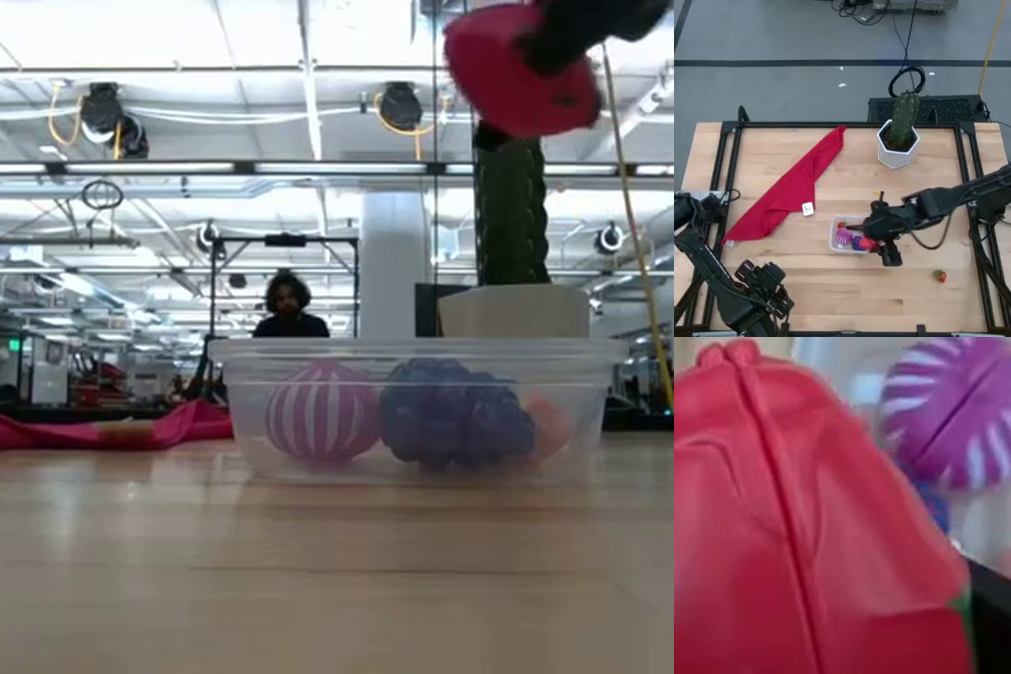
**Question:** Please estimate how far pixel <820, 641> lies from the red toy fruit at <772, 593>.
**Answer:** 0.7 centimetres

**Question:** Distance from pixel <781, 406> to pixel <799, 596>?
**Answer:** 2.3 centimetres

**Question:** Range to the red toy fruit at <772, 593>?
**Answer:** 7.3 centimetres

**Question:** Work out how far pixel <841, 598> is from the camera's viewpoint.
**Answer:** 7.5 centimetres

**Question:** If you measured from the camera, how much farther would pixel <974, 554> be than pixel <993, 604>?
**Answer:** 17.3 centimetres

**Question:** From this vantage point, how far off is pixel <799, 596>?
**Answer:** 7.3 centimetres

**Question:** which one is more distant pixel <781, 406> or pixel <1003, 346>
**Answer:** pixel <1003, 346>

